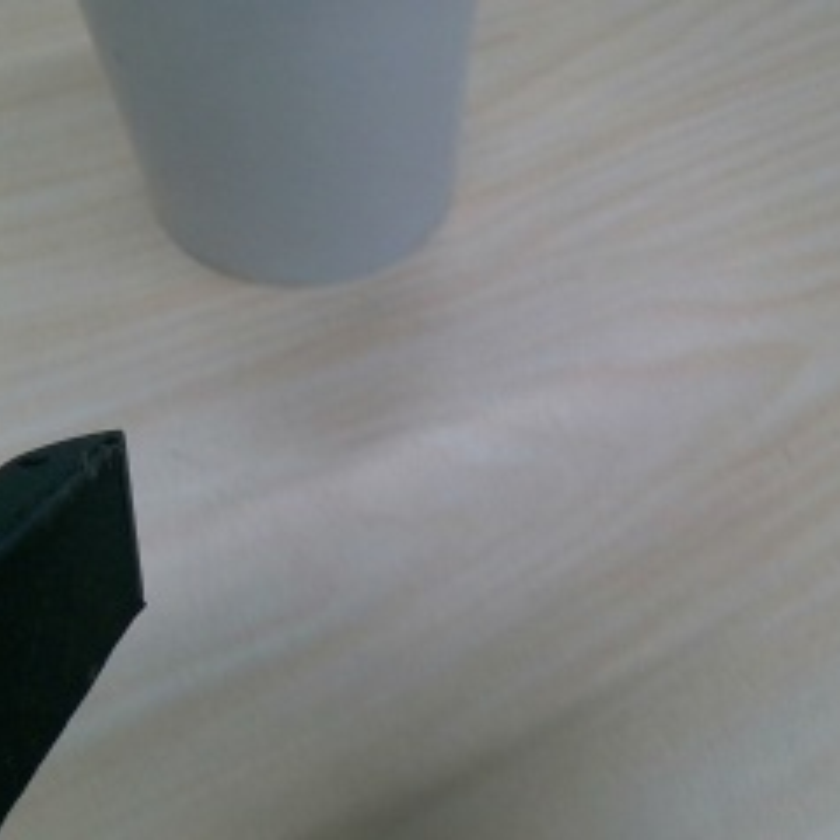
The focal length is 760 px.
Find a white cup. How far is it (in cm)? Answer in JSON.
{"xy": [292, 96], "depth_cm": 14.4}
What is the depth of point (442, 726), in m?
0.141
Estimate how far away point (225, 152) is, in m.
0.156
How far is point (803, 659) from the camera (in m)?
0.150
